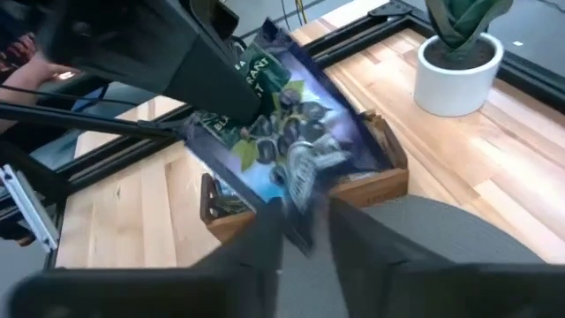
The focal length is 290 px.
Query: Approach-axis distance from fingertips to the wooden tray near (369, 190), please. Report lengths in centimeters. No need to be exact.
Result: ~20 cm.
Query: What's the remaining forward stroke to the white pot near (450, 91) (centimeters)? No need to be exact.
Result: ~28 cm.
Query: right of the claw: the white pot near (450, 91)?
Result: Yes.
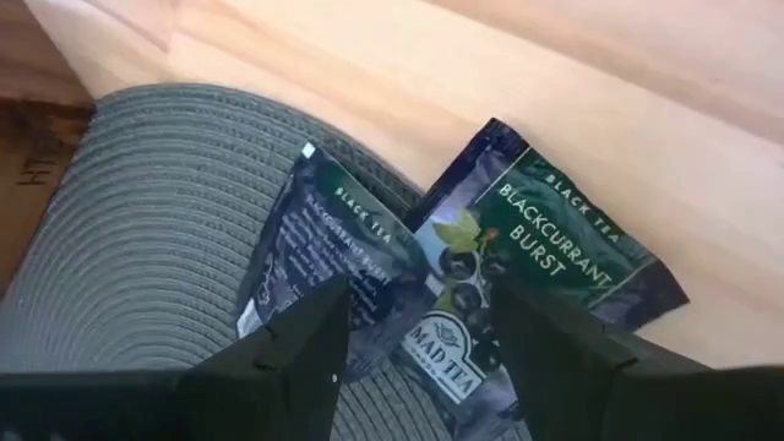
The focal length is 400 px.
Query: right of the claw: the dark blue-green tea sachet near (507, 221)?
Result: Yes.
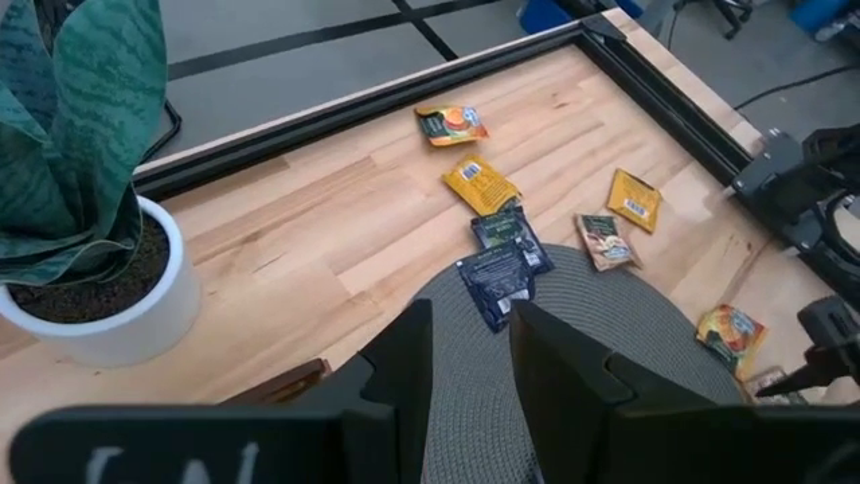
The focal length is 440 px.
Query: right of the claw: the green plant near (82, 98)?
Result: No.
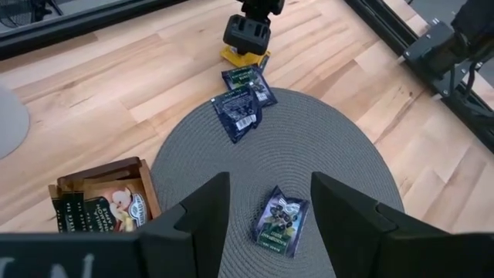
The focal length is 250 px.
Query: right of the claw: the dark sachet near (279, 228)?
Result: Yes.
